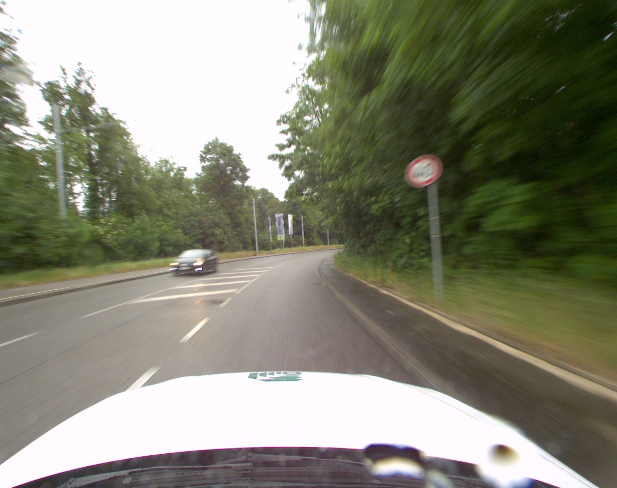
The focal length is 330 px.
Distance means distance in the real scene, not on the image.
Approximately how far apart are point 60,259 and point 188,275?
293 inches

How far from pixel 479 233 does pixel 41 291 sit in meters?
13.1

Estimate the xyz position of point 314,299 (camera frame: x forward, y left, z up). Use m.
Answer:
(9.57, -0.12, -1.59)

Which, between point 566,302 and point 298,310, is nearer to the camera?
point 566,302

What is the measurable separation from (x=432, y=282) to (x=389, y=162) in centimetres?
332

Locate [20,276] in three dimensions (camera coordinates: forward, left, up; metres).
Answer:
(12.49, 12.20, -1.36)

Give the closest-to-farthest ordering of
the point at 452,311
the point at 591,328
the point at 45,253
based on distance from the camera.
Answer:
the point at 591,328 → the point at 452,311 → the point at 45,253

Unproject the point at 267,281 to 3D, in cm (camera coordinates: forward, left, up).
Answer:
(1460, 194, -166)

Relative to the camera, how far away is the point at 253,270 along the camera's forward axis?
2124 centimetres

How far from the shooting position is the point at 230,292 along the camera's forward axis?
10844 millimetres

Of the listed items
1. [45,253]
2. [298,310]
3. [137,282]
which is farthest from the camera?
[45,253]

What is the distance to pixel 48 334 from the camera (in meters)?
5.27

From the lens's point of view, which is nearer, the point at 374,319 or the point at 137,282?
the point at 374,319

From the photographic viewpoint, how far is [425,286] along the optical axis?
769 cm

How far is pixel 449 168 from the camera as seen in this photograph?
8.32 meters

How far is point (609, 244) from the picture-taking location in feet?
19.8

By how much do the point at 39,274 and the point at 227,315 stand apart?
12016 millimetres

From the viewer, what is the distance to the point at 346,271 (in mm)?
17255

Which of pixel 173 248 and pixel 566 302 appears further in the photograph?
pixel 173 248

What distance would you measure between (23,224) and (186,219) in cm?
2404

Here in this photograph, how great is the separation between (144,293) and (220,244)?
3613 cm

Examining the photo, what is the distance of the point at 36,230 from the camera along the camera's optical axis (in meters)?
15.4

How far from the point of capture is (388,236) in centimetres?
1261
